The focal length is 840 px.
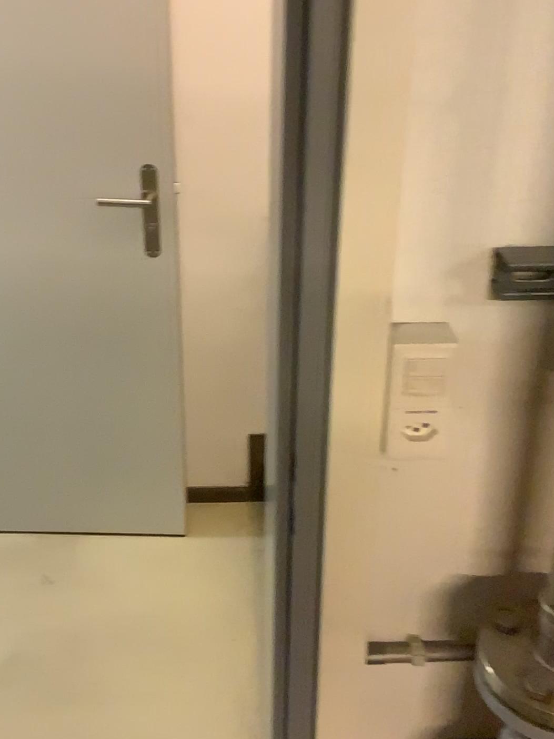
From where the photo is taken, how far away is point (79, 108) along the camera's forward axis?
6.38 ft

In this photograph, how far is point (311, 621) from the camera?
1018mm

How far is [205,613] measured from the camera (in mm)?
2176

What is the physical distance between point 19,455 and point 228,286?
76 centimetres

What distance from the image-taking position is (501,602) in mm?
1069

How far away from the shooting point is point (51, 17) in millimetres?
1855

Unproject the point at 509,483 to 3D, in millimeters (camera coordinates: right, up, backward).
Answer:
(269, -132, -990)

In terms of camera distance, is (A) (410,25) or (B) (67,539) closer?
(A) (410,25)

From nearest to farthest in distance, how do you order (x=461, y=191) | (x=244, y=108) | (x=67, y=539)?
(x=461, y=191), (x=244, y=108), (x=67, y=539)

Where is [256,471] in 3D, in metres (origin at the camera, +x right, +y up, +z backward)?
(-0.06, -0.31, -2.57)

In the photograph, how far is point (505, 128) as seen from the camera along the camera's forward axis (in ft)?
2.65

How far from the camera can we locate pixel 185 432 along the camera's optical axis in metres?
2.48

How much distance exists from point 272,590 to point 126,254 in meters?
1.23

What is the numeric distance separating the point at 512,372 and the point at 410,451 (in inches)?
5.6

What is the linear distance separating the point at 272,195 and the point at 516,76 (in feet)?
2.95

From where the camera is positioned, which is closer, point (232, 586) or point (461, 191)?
point (461, 191)

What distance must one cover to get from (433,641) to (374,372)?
41 cm

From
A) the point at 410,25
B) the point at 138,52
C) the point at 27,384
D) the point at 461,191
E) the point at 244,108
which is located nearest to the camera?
the point at 410,25

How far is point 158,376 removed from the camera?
7.42ft

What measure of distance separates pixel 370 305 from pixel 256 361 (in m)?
1.61

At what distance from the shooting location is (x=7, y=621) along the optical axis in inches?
83.6

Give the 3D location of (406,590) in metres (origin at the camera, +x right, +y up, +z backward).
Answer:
(0.16, -0.27, -1.05)

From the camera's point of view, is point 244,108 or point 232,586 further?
point 232,586
